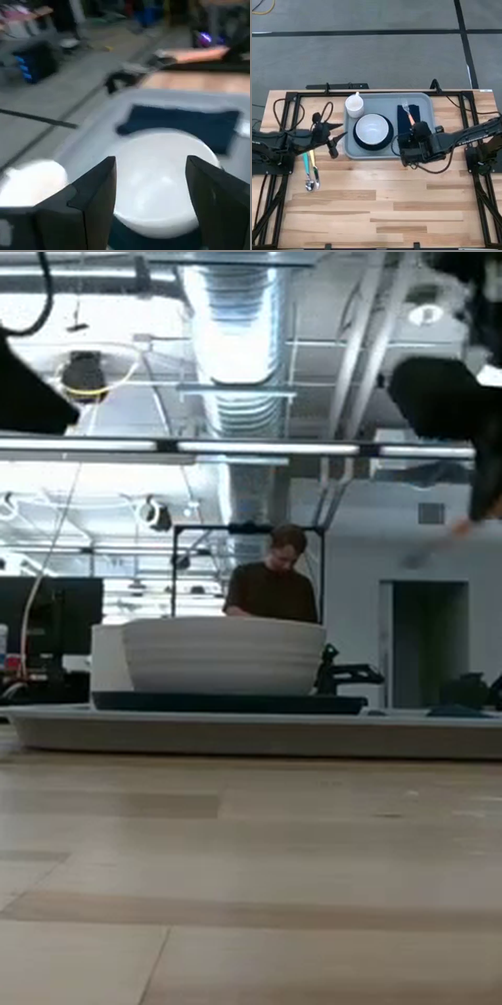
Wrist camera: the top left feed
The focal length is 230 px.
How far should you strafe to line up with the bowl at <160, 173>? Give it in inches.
1.2 in right, roughly.
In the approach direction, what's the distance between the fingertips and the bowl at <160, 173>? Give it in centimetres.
Looks like 20.2 cm.
